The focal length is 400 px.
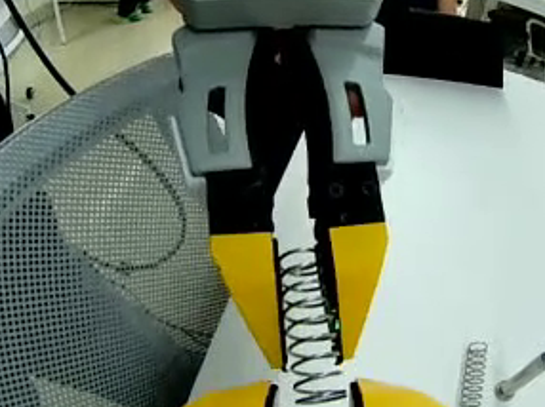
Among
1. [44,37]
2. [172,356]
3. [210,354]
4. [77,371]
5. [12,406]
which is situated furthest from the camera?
[44,37]

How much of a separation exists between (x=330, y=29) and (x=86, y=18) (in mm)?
3636

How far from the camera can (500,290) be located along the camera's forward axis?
0.31 metres

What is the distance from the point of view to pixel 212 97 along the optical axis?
14.3 cm

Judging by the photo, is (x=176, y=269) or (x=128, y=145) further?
(x=176, y=269)

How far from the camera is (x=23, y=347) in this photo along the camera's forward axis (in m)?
0.20

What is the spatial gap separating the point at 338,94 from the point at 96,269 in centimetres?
19.5

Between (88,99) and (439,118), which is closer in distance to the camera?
(88,99)

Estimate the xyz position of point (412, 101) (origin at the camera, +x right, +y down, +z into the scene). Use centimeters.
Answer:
(19.6, -14.5, 53.2)

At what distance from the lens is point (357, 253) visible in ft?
0.43

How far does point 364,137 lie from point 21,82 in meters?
2.70

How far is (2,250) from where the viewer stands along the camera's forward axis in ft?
0.63

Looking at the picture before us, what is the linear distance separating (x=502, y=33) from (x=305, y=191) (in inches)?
16.62

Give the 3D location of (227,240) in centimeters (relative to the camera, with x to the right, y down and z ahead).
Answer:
(-1.5, 1.2, 13.4)

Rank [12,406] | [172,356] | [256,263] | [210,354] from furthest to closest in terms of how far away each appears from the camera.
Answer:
[172,356]
[210,354]
[12,406]
[256,263]

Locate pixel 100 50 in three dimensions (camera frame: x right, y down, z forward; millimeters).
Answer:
(-1209, -1036, 2451)

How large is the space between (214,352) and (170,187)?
0.12 meters

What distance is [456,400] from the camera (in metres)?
0.24

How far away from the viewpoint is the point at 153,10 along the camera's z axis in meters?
3.09

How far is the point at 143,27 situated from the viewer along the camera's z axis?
276.1 centimetres

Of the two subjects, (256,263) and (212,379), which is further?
(212,379)

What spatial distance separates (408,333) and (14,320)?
0.27 metres

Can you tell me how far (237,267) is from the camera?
13.3cm
